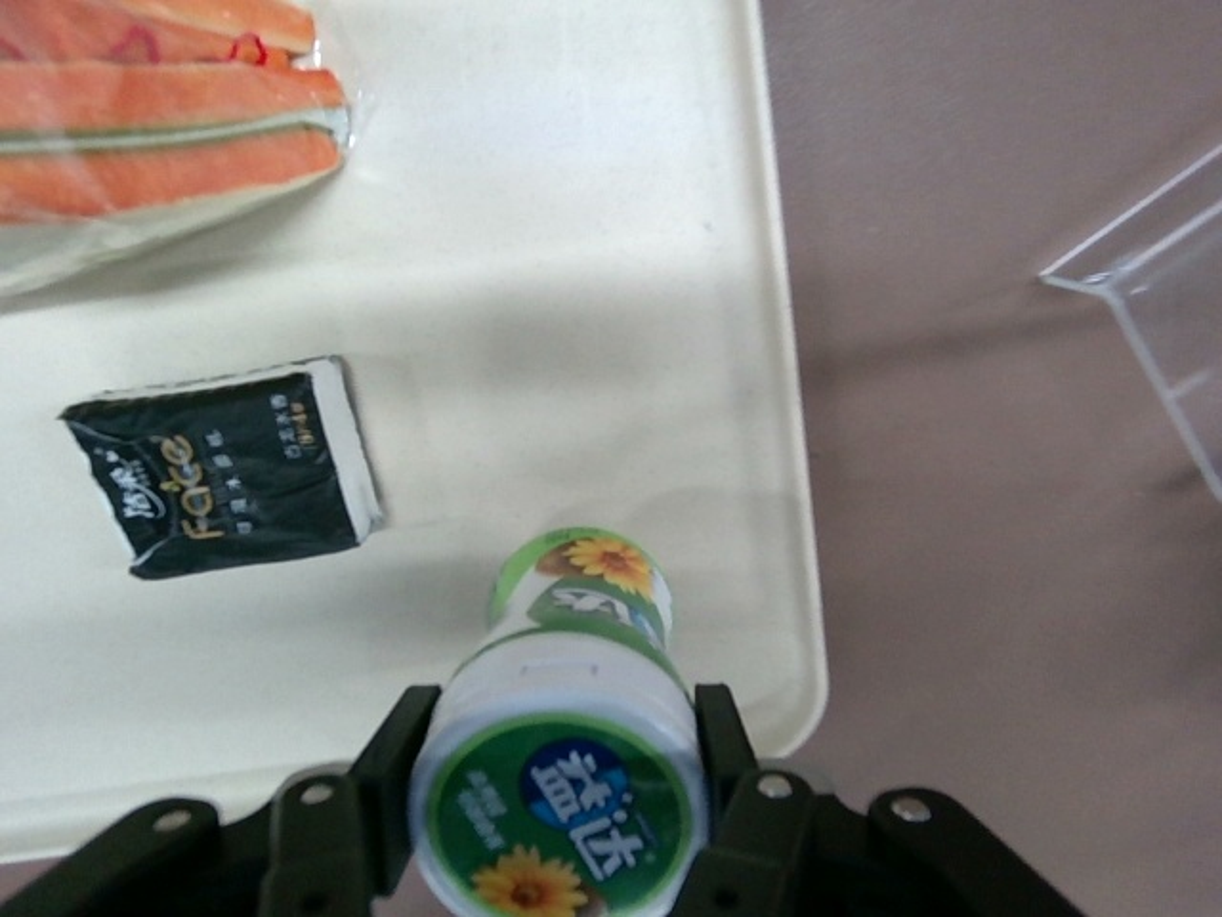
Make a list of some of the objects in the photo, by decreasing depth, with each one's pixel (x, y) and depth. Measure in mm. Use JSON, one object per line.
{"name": "white tray", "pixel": [545, 262], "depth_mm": 211}
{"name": "clear plastic container", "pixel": [1158, 266], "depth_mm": 209}
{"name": "black tissue packet", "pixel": [270, 465], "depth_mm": 202}

